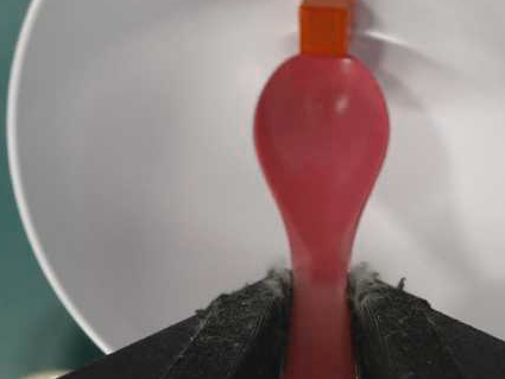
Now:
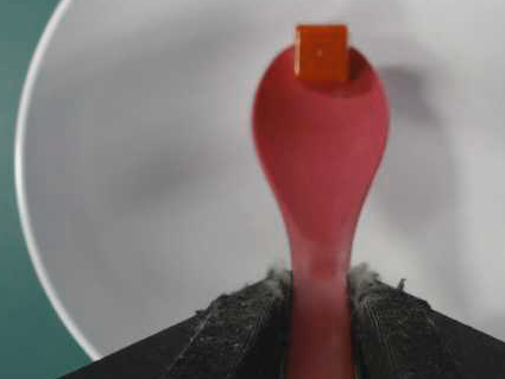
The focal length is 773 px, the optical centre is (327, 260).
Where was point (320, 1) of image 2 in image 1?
out of view
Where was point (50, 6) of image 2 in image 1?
out of view
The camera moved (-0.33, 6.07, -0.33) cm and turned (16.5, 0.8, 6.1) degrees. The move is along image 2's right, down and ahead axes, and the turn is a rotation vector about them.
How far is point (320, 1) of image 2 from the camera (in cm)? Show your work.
In image 1: out of view, so can't triangulate
Depth by eye ~ 24.3 cm
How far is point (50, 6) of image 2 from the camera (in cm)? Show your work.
In image 1: out of view, so can't triangulate
Depth by eye ~ 28.1 cm
